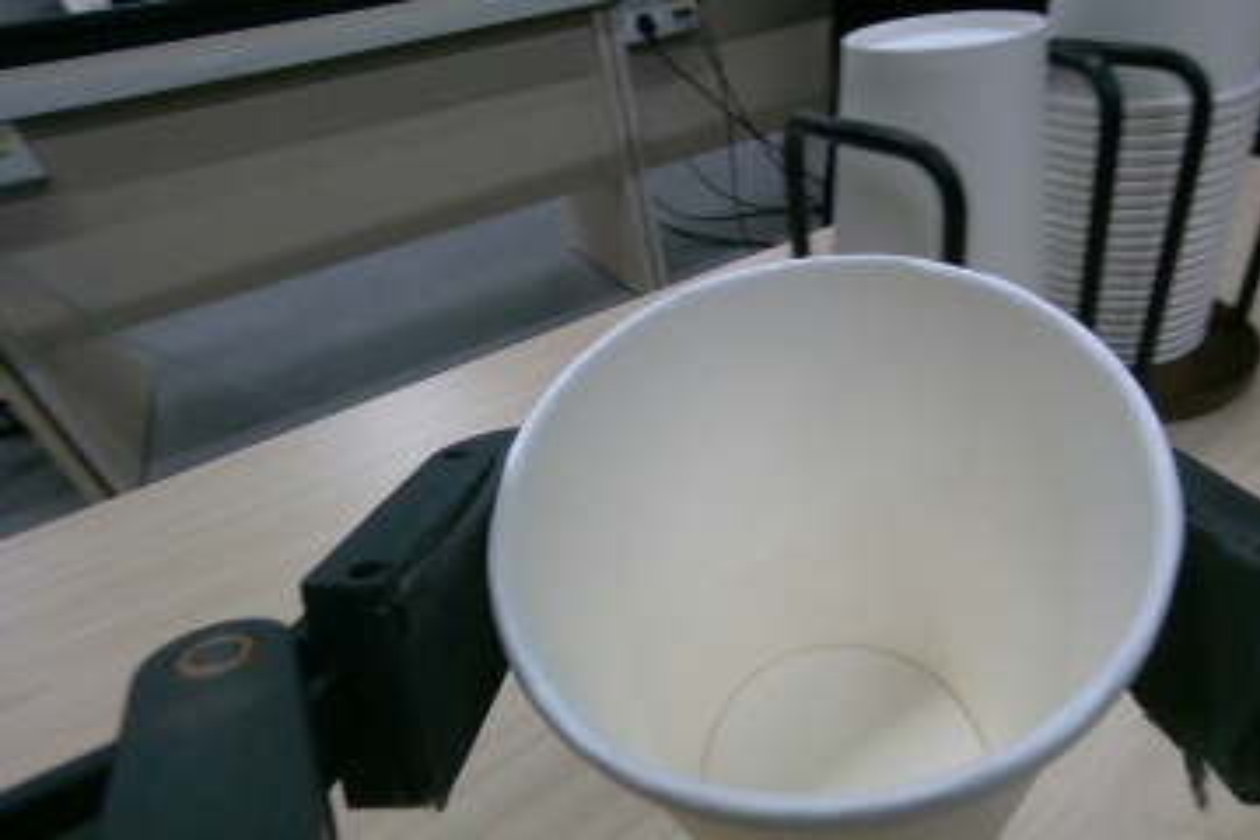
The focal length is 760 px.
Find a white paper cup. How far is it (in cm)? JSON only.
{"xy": [841, 526], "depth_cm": 12.2}
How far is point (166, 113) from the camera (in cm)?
117.1
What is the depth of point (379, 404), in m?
0.362
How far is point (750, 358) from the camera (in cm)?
9.8
